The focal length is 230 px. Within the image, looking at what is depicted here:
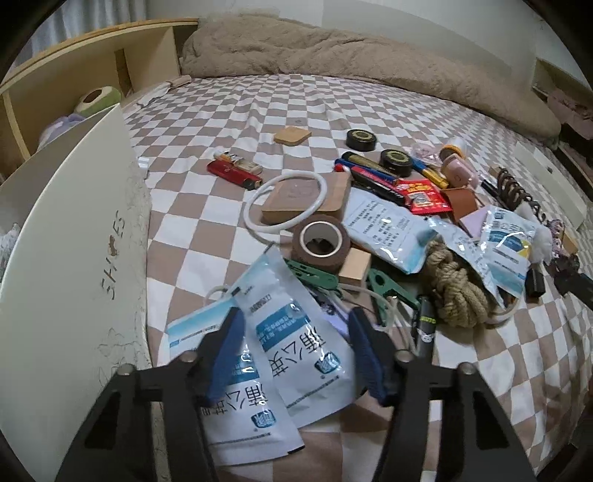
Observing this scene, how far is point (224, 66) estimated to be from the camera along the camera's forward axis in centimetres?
57.2

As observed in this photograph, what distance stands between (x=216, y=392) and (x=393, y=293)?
13.6cm

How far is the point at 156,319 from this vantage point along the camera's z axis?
138 millimetres

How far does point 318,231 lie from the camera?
0.555 ft

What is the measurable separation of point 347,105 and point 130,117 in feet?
1.790

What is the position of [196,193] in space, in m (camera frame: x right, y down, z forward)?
(-0.109, -0.068, 0.230)

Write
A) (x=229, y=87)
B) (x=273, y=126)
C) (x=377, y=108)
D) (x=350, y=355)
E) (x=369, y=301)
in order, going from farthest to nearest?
(x=229, y=87)
(x=377, y=108)
(x=273, y=126)
(x=369, y=301)
(x=350, y=355)

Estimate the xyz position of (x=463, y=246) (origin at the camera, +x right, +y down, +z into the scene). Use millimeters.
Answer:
(132, -6, 143)

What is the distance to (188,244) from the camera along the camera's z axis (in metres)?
0.184

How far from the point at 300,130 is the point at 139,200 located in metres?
0.269

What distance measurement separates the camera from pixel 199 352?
0.081m

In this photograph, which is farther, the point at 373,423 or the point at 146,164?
the point at 146,164

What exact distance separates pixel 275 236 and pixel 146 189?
14.8 centimetres

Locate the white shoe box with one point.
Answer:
[74, 260]

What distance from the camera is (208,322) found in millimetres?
133

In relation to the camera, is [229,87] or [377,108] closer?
[377,108]

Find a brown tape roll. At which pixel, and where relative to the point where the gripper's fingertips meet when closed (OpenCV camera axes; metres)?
[320,241], offset (0.019, -0.045, 0.039)

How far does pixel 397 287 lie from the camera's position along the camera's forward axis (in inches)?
6.13

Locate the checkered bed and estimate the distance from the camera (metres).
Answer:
(222, 111), 0.385 metres

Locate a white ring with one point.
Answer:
(286, 207)

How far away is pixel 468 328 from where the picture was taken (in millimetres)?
138
